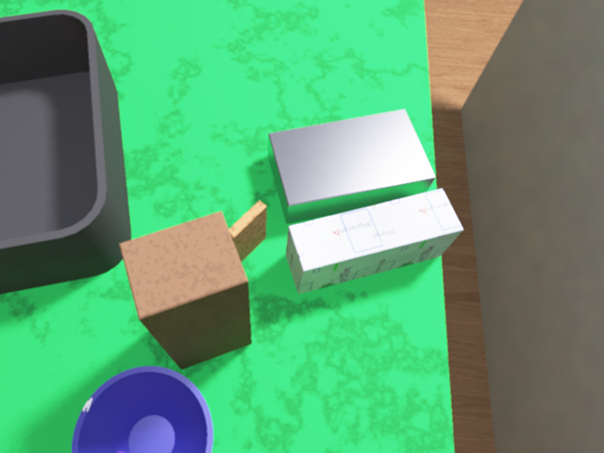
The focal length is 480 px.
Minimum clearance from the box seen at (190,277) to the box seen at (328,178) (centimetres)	7
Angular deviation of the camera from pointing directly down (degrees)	27
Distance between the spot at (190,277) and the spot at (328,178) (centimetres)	18
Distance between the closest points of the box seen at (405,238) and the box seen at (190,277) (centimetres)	5
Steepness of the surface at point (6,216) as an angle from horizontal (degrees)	0
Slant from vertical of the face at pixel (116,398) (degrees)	41
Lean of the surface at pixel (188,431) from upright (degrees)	43
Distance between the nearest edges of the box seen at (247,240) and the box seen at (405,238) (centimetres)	2
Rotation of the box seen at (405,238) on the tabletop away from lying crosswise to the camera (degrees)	18
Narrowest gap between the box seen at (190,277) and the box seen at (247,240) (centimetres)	2
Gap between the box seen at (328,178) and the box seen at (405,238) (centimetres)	2
